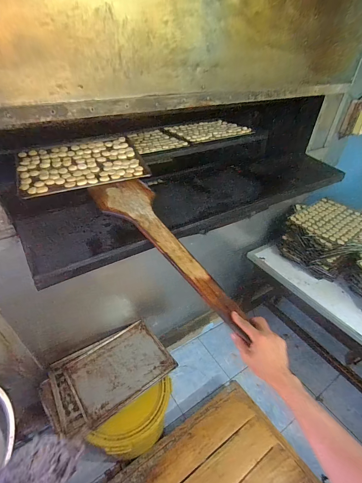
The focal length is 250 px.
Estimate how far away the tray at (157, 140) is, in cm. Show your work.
Endpoints: (135, 150), (187, 142)
Actual span ~ 26.7 cm
Span in pixels = sqrt((187 - 135)**2 + (150 - 142)**2) = 53 px
Distance from the camera = focal length * actual span / span in pixels = 250 * 26.7 / 53 = 125.9 cm
